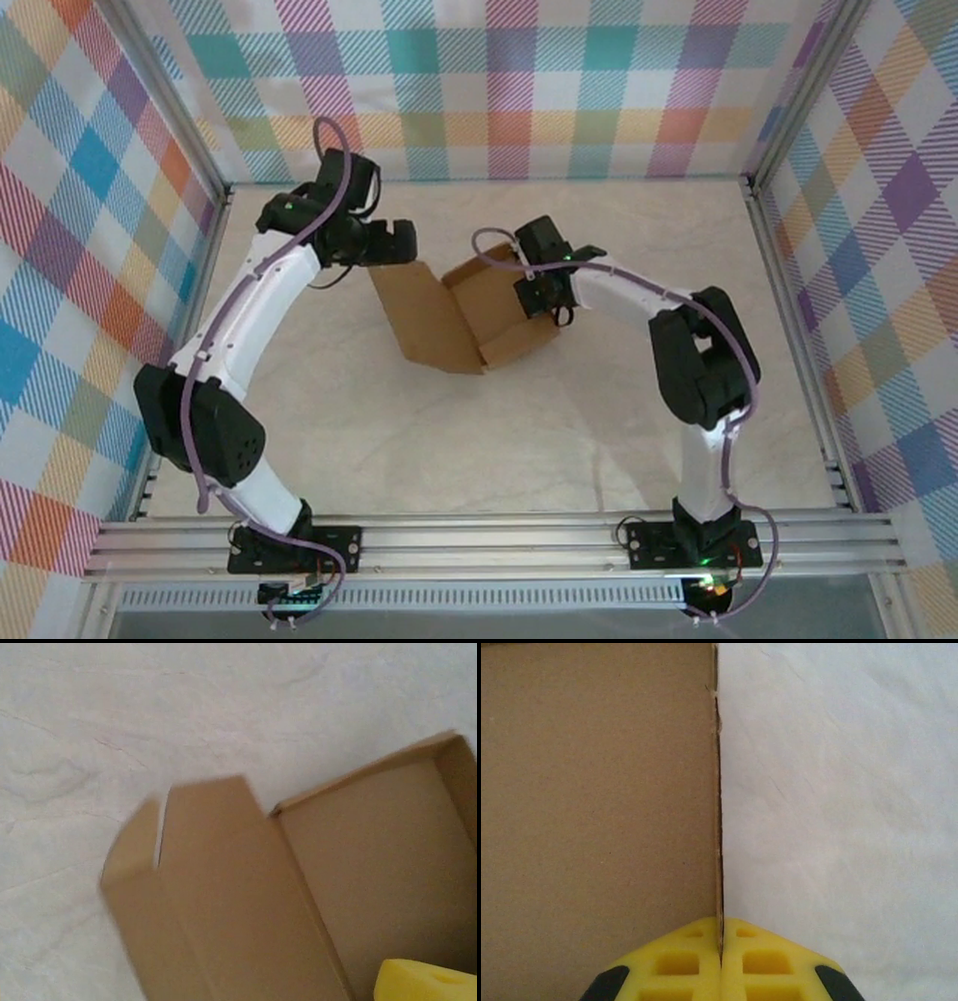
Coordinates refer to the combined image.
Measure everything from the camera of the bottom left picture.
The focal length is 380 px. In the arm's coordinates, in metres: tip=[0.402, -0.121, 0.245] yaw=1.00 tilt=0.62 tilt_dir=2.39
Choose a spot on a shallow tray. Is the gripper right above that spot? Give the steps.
Shallow tray: at (381, 885)
Going straight down, the gripper lands at: (151, 923)
Gap right in the picture ≈ 0.199 m
Gap up in the picture ≈ 0.028 m
Picture right, in the arm's axes = (cos(yaw), sin(yaw)) = (cos(1.00), sin(1.00)) = (0.540, 0.841)
Picture up, in the arm's axes = (-sin(yaw), cos(yaw)) = (-0.841, 0.540)
Move = gap right × picture right + gap up × picture up = 0.199 × (0.540, 0.841) + 0.028 × (-0.841, 0.540) = (0.084, 0.182) m
Goal = tip + move = (0.402, -0.121) + (0.084, 0.182) = (0.486, 0.061) m
Distance to move = √(0.084² + 0.182²) = 0.200 m
Lined up (within 0.02 m)? 0.200 ≥ 0.02, so no
